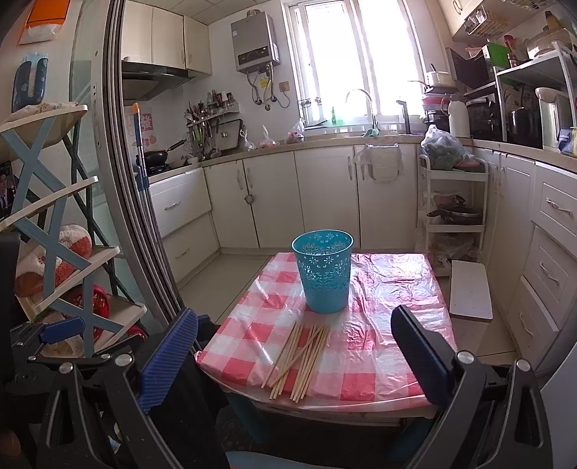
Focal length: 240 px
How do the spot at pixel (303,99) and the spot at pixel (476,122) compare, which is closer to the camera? spot at pixel (476,122)
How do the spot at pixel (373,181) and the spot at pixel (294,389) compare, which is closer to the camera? spot at pixel (294,389)
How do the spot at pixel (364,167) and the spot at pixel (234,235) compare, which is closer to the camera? spot at pixel (364,167)
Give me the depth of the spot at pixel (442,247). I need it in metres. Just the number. 1.14
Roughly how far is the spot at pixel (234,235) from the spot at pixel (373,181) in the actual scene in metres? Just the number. 1.10
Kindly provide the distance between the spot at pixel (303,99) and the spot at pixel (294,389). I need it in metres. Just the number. 2.02
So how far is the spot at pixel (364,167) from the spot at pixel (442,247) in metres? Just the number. 0.65
